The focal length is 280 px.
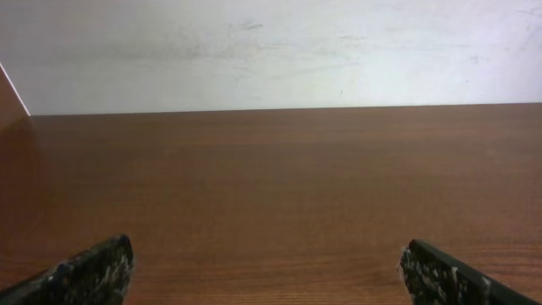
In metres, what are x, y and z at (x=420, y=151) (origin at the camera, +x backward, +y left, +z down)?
(-0.464, -0.248, -0.001)

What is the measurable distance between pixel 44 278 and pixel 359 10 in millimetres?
594

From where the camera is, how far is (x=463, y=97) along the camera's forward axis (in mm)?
614

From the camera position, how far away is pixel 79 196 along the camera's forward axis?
15.72 inches

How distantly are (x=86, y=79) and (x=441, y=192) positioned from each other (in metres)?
0.704

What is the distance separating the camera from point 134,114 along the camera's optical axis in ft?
2.084

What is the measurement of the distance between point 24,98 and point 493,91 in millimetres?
1038

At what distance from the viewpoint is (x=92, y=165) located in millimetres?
465

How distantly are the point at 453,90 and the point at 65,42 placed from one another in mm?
818

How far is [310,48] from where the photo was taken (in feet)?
1.866

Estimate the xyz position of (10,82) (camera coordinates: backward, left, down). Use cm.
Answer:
(-61.7, 56.6, -15.2)

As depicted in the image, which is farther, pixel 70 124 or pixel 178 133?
pixel 70 124

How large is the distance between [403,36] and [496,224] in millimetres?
386

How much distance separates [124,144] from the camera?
0.522 meters

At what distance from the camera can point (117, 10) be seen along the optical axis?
541 millimetres

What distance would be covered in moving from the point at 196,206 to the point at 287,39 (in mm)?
373

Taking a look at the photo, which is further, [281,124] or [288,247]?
[281,124]

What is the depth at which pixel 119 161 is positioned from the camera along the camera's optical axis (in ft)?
1.550

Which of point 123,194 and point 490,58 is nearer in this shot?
point 123,194

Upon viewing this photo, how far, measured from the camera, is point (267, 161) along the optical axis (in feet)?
1.503

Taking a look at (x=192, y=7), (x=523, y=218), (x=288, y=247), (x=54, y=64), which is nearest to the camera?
(x=288, y=247)

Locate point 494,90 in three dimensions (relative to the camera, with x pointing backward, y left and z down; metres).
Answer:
(-0.604, -0.485, -0.135)

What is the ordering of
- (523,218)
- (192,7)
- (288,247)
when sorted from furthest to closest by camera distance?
(192,7) → (523,218) → (288,247)
